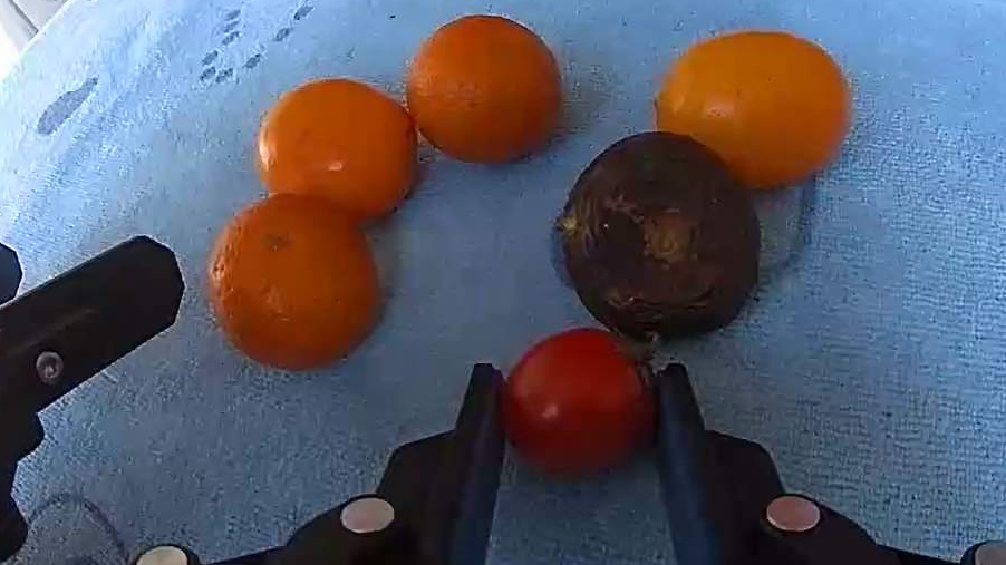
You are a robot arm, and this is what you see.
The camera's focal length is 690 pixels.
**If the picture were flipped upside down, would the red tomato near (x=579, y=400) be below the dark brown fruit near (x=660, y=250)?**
no

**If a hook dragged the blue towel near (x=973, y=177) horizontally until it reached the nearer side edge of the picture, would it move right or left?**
right

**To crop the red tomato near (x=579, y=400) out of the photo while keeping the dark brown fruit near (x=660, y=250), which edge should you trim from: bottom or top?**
bottom

